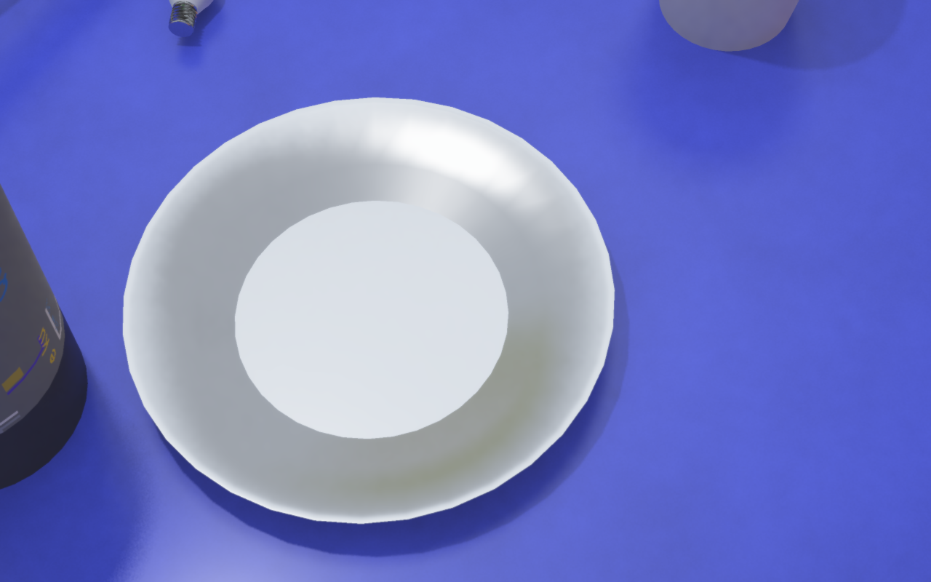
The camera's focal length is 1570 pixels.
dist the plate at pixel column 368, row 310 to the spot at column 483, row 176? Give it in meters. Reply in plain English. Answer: Roughly 0.078 m.
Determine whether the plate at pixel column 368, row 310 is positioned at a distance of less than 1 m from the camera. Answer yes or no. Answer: Yes
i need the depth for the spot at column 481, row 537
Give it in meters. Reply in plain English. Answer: The depth is 0.604 m.
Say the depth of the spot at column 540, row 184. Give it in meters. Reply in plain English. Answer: Looks like 0.665 m.
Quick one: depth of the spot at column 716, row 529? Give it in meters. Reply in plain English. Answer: I'd estimate 0.604 m.
